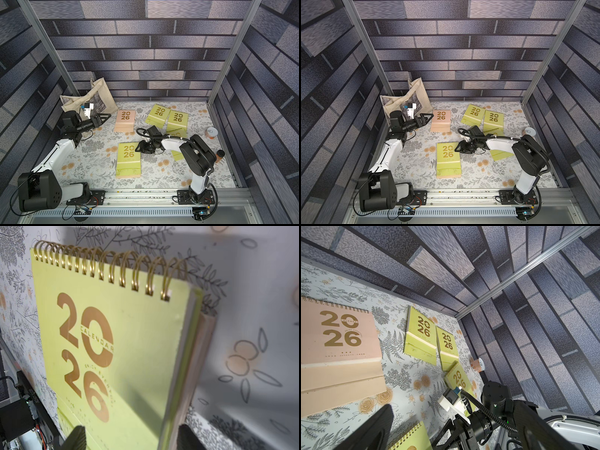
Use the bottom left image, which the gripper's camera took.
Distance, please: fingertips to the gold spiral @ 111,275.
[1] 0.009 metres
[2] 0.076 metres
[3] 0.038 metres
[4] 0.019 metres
2
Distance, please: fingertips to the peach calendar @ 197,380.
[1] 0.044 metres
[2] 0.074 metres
1
